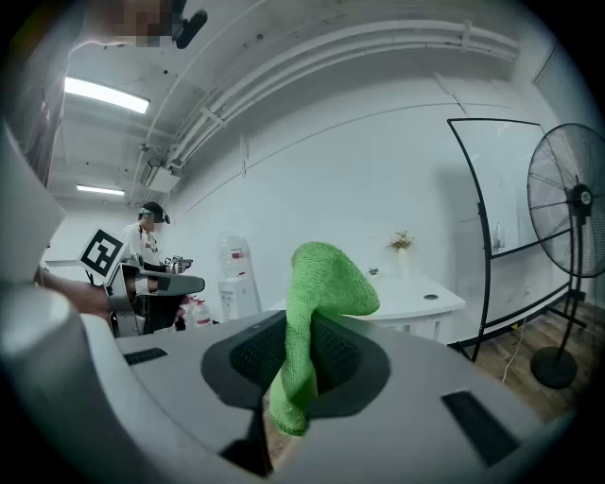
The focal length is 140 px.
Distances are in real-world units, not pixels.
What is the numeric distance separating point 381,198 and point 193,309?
270.1cm

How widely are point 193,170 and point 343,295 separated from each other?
370.9 cm

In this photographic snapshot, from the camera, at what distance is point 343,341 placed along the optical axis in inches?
2.52

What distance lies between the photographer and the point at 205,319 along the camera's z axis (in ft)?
5.56

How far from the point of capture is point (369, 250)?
1060mm

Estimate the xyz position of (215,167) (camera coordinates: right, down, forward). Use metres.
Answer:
(-1.466, -1.205, 2.051)

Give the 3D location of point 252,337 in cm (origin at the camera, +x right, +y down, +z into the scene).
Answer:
(-2.6, 5.2, 6.4)

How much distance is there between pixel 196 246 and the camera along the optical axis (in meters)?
2.25

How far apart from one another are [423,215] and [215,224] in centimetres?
248.0

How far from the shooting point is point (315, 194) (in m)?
1.27

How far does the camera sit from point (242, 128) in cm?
179.8

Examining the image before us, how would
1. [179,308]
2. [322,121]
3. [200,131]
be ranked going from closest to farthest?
[179,308], [322,121], [200,131]

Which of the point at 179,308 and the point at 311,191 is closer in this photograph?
the point at 179,308

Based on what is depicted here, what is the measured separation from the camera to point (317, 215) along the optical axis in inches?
49.56

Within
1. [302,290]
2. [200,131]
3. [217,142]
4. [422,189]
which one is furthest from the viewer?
[217,142]

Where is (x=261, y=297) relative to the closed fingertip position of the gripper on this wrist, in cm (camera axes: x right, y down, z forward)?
(-46.0, 62.0, 144.1)

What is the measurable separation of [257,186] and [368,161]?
120.7 centimetres

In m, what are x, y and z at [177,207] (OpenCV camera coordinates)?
(-3.054, -0.774, 2.804)

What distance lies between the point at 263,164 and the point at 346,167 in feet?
3.23

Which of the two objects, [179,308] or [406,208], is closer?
[179,308]

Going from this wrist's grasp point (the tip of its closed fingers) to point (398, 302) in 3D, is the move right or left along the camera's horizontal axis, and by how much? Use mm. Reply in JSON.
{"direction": "right", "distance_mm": 441}

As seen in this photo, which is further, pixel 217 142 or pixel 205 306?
pixel 217 142

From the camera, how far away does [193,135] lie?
1.48 meters

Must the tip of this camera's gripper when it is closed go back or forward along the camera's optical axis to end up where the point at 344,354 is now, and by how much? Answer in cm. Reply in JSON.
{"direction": "back", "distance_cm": 4.5}

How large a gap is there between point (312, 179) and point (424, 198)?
969 millimetres

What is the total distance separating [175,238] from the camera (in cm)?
281.3

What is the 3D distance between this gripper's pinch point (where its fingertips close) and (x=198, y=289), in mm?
193
